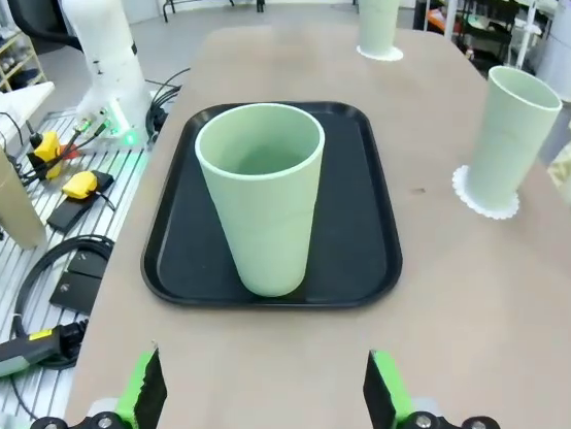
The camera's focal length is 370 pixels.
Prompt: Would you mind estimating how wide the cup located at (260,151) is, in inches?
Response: About 2.9 inches, judging by the image.

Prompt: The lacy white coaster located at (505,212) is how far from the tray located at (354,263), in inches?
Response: ~8.6 inches

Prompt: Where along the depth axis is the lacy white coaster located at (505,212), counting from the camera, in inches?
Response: 15.2 inches or so.

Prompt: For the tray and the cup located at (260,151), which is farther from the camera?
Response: That would be the tray.

